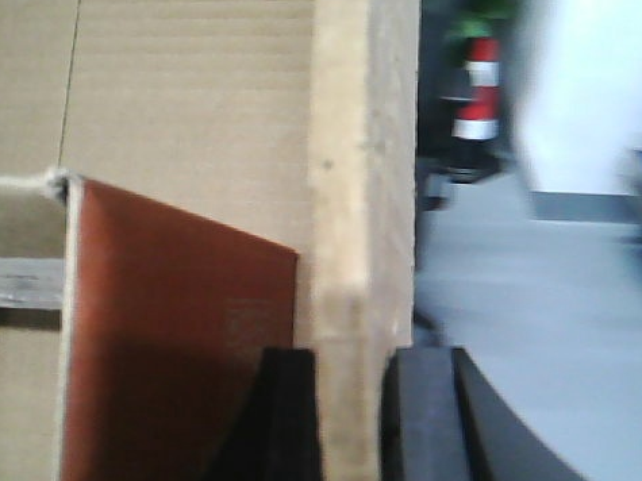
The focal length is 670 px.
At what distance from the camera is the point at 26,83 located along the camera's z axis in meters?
0.32

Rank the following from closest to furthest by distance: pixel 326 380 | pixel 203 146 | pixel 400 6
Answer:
1. pixel 326 380
2. pixel 400 6
3. pixel 203 146

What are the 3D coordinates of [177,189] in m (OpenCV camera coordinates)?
(-0.061, -0.022, 0.290)

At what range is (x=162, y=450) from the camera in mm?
164

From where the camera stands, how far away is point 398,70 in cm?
12.0

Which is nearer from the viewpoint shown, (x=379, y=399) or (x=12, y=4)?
(x=379, y=399)

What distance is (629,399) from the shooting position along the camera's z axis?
1392 mm

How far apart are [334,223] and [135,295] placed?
3.18 inches

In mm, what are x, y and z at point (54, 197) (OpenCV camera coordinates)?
(-53, -9, 139)

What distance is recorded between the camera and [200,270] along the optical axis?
0.568 feet

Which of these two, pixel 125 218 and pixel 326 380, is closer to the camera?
pixel 326 380

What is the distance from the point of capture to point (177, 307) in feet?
0.54

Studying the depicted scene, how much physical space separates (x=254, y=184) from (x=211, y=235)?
0.12 m

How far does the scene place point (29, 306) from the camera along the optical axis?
0.25 meters

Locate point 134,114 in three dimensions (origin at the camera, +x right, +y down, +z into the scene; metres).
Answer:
(-0.082, -0.056, 0.301)

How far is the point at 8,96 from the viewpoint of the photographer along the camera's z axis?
32.2 cm

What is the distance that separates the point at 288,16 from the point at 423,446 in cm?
25.5

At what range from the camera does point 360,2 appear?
8.4cm

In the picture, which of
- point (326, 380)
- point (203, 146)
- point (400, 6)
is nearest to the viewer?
point (326, 380)

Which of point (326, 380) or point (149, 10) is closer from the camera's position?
point (326, 380)

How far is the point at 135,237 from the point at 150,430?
46mm

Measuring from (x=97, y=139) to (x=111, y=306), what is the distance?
18.3 centimetres

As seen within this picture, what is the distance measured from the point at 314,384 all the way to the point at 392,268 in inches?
0.96
